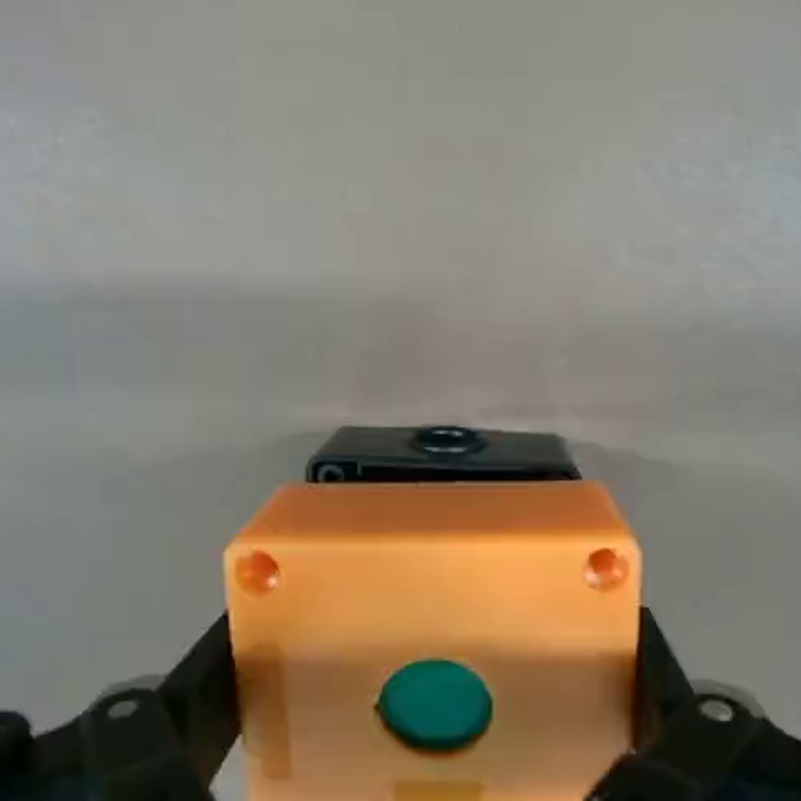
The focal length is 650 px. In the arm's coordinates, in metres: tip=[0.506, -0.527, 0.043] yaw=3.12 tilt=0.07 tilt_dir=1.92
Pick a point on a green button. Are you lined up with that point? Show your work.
Green button: pixel (434, 706)
Where the gripper would land: (444, 619)
Error right in the picture ≈ 0.000 m
Error up in the picture ≈ 0.003 m
Picture right, in the arm's axes = (cos(yaw), sin(yaw)) = (cos(3.12), sin(3.12)) = (-1.000, 0.022)
Picture up, in the arm's axes = (-sin(yaw), cos(yaw)) = (-0.022, -1.000)
Move = error right * picture right + error up * picture up = 0.000 * (-1.000, 0.022) + 0.003 * (-0.022, -1.000) = (0.000, -0.003) m
New position = tip + move = (0.506, -0.527) + (0.000, -0.003) = (0.506, -0.530) m
Distance to move = sqrt(0.000^2 + (-0.003)^2) = 0.003 m
Lined up (within 0.02 m)? 0.003 < 0.02, so yes
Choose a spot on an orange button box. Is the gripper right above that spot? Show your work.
Orange button box: pixel (434, 584)
Where the gripper would land: (444, 619)
Error right in the picture ≈ 0.000 m
Error up in the picture ≈ 0.027 m
Picture right, in the arm's axes = (cos(yaw), sin(yaw)) = (cos(3.12), sin(3.12)) = (-1.000, 0.022)
Picture up, in the arm's axes = (-sin(yaw), cos(yaw)) = (-0.022, -1.000)
Move = error right * picture right + error up * picture up = 0.000 * (-1.000, 0.022) + 0.027 * (-0.022, -1.000) = (-0.001, -0.027) m
New position = tip + move = (0.506, -0.527) + (-0.001, -0.027) = (0.505, -0.554) m
Distance to move = sqrt((-0.001)^2 + (-0.027)^2) = 0.027 m
Lined up (within 0.02 m)? 0.027 >= 0.02, so no
